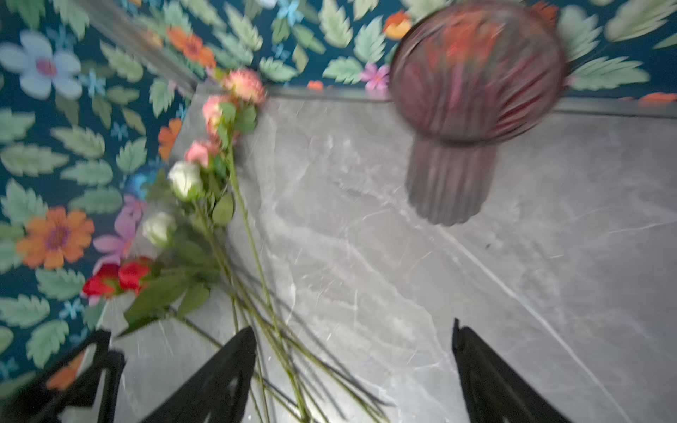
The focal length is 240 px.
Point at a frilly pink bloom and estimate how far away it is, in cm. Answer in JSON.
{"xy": [243, 83], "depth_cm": 42.3}
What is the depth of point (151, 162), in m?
0.56
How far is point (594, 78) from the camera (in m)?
0.29
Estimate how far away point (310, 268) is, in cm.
36.0
